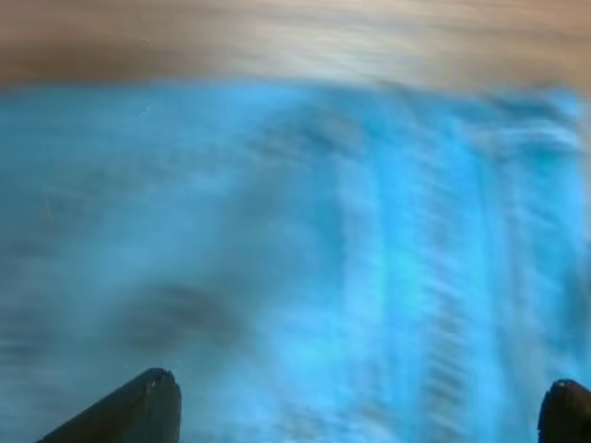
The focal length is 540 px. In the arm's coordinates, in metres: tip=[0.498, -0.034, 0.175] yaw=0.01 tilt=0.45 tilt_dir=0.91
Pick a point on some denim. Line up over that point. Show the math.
Denim: at (313, 242)
Going straight down, the gripper lands at: (257, 236)
Error right in the image ~ 0.028 m
Error up in the image ~ -0.004 m
Image right, in the arm's axes = (cos(yaw), sin(yaw)) = (cos(0.01), sin(0.01)) = (1.000, 0.010)
Image up, in the arm's axes = (-sin(yaw), cos(yaw)) = (-0.010, 1.000)
Move = error right * image right + error up * image up = 0.028 * (1.000, 0.010) + (-0.004) * (-0.010, 1.000) = (0.028, -0.004) m
Goal = tip + move = (0.498, -0.034) + (0.028, -0.004) = (0.526, -0.038) m
Length of the move = sqrt(0.028**2 + (-0.004)**2) = 0.028 m
Lined up before moving (within 0.02 m)? 0.028 >= 0.02, so no
